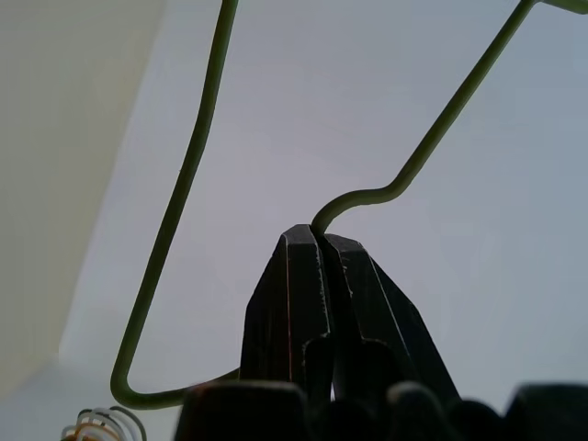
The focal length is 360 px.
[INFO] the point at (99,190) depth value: 21 in
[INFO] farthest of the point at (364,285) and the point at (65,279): The point at (65,279)
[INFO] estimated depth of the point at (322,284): 3 in
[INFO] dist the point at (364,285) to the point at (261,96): 20 in
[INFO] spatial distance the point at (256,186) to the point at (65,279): 13 in
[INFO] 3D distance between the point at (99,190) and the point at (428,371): 22 in
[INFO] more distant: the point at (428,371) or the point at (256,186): The point at (256,186)
